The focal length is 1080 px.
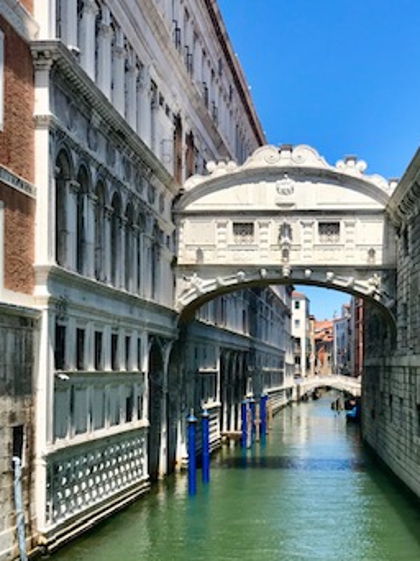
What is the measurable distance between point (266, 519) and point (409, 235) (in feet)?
27.7

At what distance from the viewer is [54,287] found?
18.2 m

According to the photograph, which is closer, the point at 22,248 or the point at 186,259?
the point at 22,248

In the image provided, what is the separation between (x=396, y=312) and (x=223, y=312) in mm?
14371

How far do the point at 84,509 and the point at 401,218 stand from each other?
12674 millimetres

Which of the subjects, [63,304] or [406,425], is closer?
[63,304]

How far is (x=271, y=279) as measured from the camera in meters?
29.8

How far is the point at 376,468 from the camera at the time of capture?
110ft

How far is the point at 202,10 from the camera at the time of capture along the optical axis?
37223 millimetres

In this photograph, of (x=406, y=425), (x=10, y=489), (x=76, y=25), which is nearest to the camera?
(x=10, y=489)

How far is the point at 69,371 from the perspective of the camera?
19245 millimetres

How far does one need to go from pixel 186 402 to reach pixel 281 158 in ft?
26.7

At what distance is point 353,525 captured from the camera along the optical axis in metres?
22.2

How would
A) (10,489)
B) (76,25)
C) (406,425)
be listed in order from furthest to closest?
(406,425), (76,25), (10,489)

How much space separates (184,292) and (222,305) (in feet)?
41.3

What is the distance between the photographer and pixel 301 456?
38652 mm

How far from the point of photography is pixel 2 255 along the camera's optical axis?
1601 centimetres

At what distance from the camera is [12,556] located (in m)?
16.3

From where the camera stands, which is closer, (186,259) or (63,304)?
(63,304)

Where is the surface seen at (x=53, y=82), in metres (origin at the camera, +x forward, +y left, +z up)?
(17.91, 2.60, 3.28)

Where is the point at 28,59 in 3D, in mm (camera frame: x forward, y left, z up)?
(17272, 2902, 3534)

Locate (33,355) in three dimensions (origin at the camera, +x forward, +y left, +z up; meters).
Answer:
(17.50, 2.80, -1.18)

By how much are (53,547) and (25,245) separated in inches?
196
